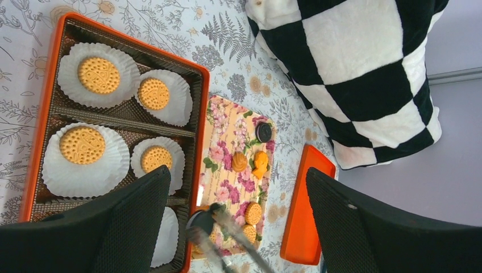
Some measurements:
The patterned cloth at pixel (345, 45) lies, in relation to the floral tray at pixel (229, 187), on the right side of it in the image.
If the patterned cloth at pixel (345, 45) were picked up and set down at the black cookie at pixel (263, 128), it would have traveled across the image to the left.
The floral tray at pixel (229, 187) is the target; the vertical direction the patterned cloth at pixel (345, 45) needs to travel in the image is down.
